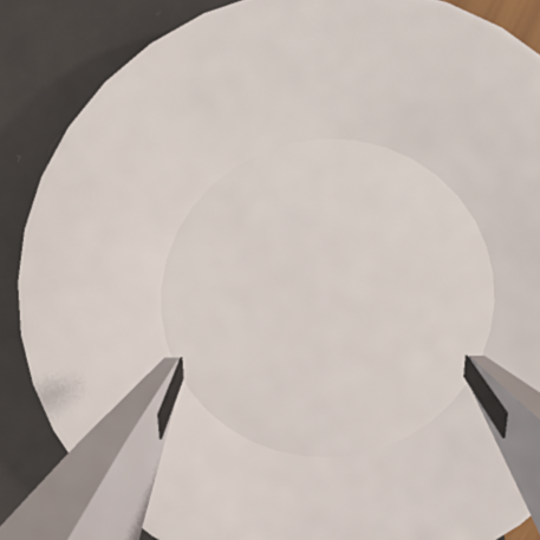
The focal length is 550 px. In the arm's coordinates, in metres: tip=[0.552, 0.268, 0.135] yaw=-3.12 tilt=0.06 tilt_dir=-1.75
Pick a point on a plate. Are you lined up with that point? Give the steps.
Plate: at (332, 264)
Going straight down, the gripper lands at: (307, 284)
Error right in the picture ≈ 0.011 m
Error up in the picture ≈ 0.010 m
Picture right, in the arm's axes = (cos(yaw), sin(yaw)) = (cos(-3.12), sin(-3.12)) = (-1.000, -0.022)
Picture up, in the arm's axes = (-sin(yaw), cos(yaw)) = (0.022, -1.000)
Move = error right · picture right + error up · picture up = 0.011 · (-1.000, -0.022) + 0.010 · (0.022, -1.000) = (-0.011, -0.010) m
New position = tip + move = (0.552, 0.268) + (-0.011, -0.010) = (0.541, 0.258) m
Length of the move = √((-0.011)² + (-0.010)²) = 0.015 m
Lined up (within 0.02 m)? 0.015 < 0.02, so yes
